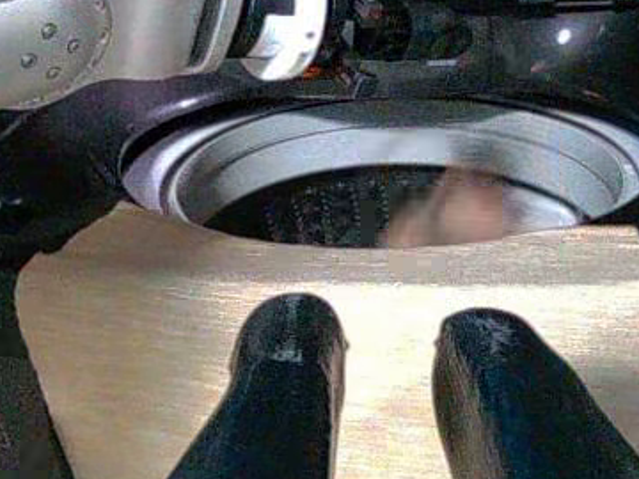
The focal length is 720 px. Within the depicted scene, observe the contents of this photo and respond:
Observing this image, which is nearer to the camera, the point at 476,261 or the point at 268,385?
the point at 268,385

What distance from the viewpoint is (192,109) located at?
71.9cm

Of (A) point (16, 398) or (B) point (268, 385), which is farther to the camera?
(A) point (16, 398)

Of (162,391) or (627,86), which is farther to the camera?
(627,86)

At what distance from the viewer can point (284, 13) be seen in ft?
0.984

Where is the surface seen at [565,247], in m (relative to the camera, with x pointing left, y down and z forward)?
(-0.132, 0.005, 0.380)

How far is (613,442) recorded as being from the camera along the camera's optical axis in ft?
0.221

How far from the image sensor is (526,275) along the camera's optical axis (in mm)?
345

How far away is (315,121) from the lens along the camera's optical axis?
779mm

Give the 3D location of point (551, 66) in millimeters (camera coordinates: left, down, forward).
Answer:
(-205, -152, 631)

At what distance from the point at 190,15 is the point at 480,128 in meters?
0.533

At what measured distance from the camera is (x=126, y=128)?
66.4 centimetres

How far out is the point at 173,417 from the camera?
1.269 ft

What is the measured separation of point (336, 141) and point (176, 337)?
465 mm

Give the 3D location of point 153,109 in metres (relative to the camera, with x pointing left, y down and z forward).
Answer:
(0.161, -0.125, 0.695)

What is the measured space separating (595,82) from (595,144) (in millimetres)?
56

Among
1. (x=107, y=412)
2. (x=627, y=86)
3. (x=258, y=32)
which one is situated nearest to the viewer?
(x=258, y=32)

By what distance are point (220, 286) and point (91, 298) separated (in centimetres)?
7.2

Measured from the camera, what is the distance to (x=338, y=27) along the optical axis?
319mm

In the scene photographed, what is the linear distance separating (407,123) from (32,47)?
1.923 ft

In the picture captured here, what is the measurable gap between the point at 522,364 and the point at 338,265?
0.291m

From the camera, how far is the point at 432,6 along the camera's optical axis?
1.229 feet

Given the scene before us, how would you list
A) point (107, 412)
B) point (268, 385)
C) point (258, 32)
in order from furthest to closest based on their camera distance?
point (107, 412), point (258, 32), point (268, 385)
